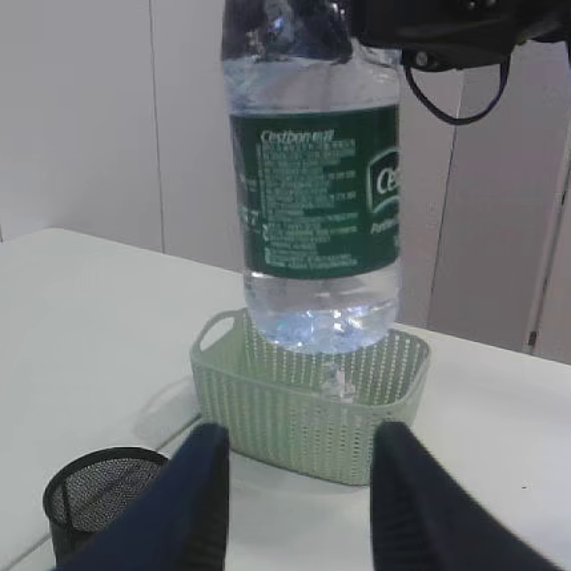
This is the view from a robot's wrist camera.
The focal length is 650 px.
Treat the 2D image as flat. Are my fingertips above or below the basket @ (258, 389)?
below
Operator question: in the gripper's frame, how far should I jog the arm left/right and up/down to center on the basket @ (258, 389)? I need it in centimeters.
3.0 to the left / 19.7 down
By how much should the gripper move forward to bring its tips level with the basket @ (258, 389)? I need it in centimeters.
38.4
